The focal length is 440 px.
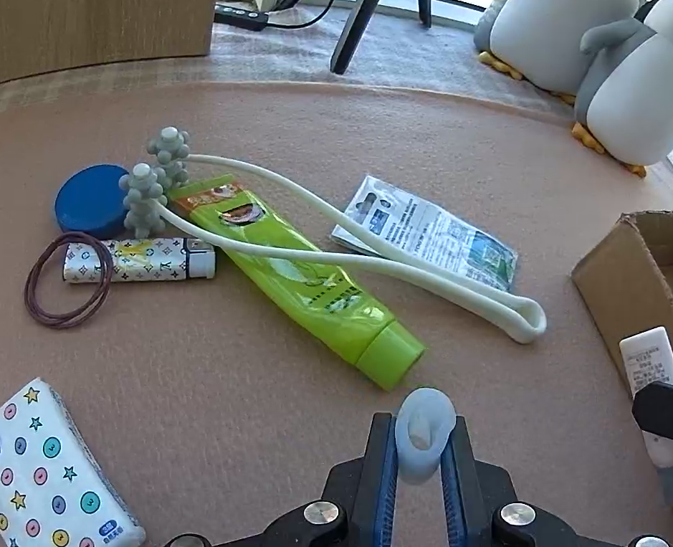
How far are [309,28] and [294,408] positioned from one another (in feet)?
1.21

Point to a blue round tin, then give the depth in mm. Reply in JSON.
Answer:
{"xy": [89, 198], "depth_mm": 215}

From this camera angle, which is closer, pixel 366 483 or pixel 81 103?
pixel 366 483

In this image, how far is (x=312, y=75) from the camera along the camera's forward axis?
0.34 metres

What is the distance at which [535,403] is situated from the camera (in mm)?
211

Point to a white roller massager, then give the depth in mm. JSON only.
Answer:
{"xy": [424, 276], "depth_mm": 215}

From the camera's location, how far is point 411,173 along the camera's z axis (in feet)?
0.96

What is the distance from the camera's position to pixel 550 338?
23.7 centimetres

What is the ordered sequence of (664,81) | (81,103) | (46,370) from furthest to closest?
(664,81) > (81,103) > (46,370)

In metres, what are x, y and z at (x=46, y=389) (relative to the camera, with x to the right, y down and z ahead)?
(-0.119, 0.042, 0.145)

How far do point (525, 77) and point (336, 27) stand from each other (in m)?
0.22

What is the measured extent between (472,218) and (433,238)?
0.05 metres

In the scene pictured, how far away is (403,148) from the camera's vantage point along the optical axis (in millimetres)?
308

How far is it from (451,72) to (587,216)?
20.4 centimetres

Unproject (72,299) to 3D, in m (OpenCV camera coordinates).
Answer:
(-0.135, 0.010, 0.195)

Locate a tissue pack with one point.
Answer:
(46,488)

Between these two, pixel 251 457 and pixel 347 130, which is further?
pixel 347 130

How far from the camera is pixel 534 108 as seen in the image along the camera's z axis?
408 millimetres

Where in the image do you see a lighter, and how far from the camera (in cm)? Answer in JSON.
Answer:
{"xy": [136, 263], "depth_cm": 20.2}

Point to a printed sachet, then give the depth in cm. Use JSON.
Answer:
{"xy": [423, 230], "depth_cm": 25.3}

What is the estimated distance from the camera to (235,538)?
0.15m

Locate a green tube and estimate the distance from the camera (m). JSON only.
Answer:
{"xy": [301, 280], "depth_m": 0.210}

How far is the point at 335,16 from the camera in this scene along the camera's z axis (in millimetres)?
430
